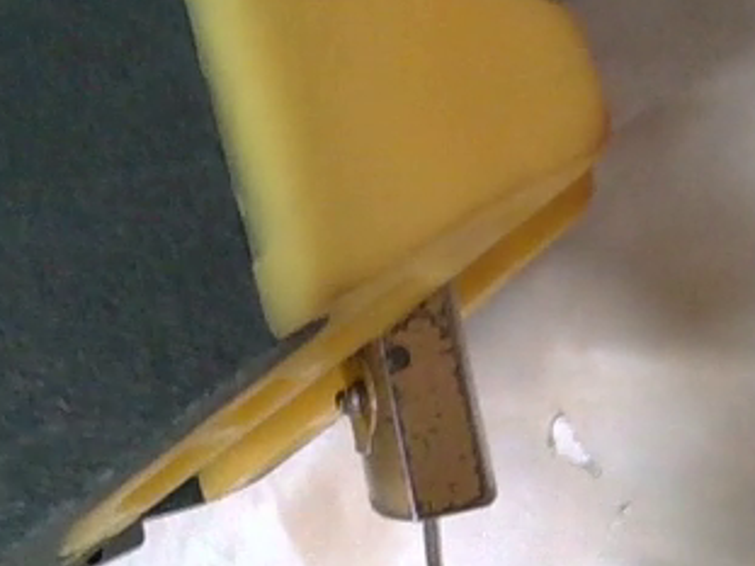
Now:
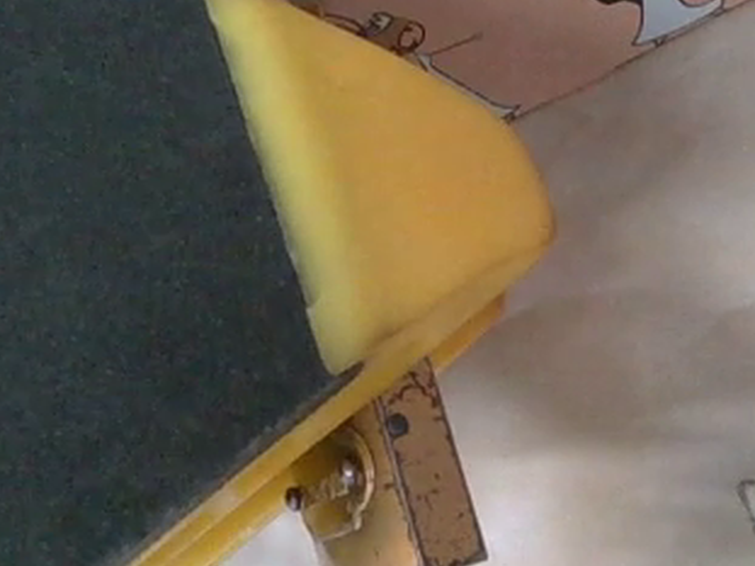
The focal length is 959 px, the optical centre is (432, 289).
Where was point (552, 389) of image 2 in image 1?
[667, 204]
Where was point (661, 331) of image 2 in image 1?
out of view
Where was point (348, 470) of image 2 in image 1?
moved
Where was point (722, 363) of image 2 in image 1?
out of view
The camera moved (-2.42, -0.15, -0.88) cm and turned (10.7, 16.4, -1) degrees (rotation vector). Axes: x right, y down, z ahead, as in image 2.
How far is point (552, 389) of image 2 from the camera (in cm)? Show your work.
Match in image 1: (667, 204)
Lens distortion: small
With the camera's turn undone = (667, 204) rotated by (-10.7, -16.4, 1) degrees = (387, 386)
Shift in x = 387 - 552 = -165 px
Pixels from centre = 387 - 432 = -45 px
Depth = (focal length * move right - pixels from centre * move ahead) / shift = (959 * (-2.42) - (-45) * (-0.88)) / (-165) = (-2320.78 - 39.6) / (-165) = -2360.38 / (-165) = 14.3 cm
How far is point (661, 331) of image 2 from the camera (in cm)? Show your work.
Match in image 1: out of view, so can't triangulate
Depth by eye: about 13.5 cm
